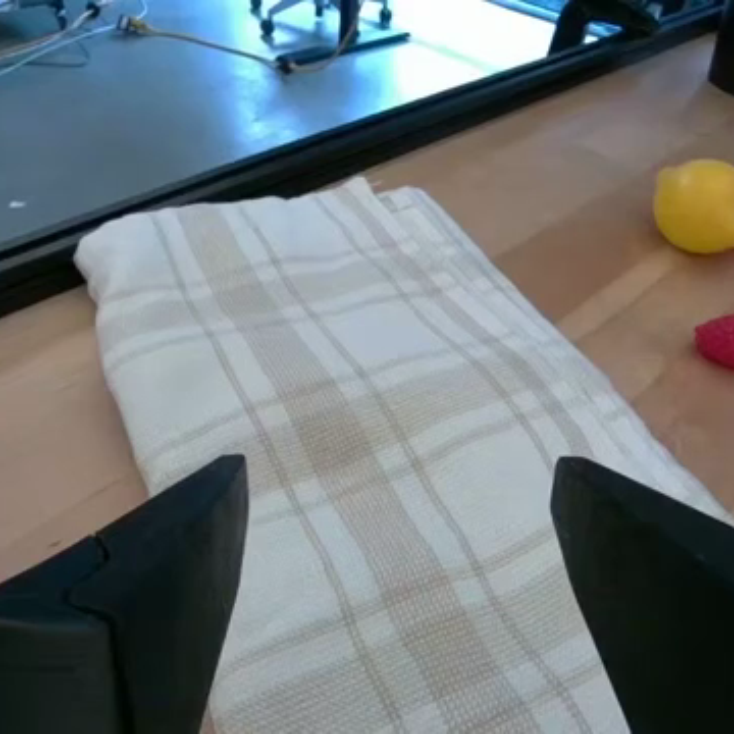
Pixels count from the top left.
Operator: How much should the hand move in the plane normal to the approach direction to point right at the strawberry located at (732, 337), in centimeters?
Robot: Move the gripper 15.4 cm right and 2.4 cm down.
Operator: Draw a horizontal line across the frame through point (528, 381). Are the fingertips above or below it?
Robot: In the frame, the fingertips are below point (528, 381).
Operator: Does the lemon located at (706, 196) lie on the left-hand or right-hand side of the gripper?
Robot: right
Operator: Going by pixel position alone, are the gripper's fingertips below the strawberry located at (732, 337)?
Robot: Yep.
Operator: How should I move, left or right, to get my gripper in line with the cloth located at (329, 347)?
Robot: Left, as far as I can tell.
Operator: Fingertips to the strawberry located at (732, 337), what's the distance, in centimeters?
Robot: Close to 22.8 cm.
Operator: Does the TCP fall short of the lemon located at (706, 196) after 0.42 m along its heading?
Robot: nope
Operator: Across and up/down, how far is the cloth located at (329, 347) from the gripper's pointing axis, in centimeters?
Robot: Aligning the claw with the cloth located at (329, 347) in the tool frame takes 1.4 cm left and 2.1 cm down.
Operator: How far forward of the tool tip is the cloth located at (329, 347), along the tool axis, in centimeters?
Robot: About 13.9 cm along the axis.
